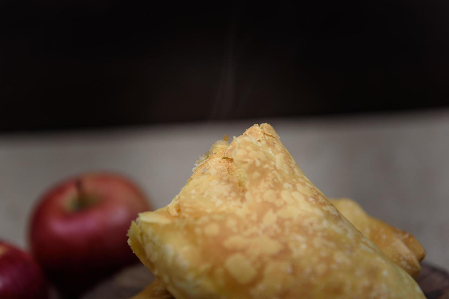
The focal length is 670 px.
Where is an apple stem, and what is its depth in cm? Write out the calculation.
Position in the image: (82, 197)
Opposite edges: (79, 178), (84, 208)
Span in pixels = √((84 − 79)² + (208 − 178)²) = 30 px
True span ≈ 2.0 cm
Depth = focal length × true span / span in pixels = 670 × 2.0 / 30 = 44.7 cm
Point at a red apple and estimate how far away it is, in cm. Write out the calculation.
Position in the image: (85, 229)
Opposite edges: (50, 281), (120, 176)
Span in pixels = √((120 − 50)² + (281 − 176)²) = 126 px
True span ≈ 8.1 cm
Depth = focal length × true span / span in pixels = 670 × 8.1 / 126 = 43.1 cm
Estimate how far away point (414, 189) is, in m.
0.515
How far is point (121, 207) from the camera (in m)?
0.439
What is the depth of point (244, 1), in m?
0.575
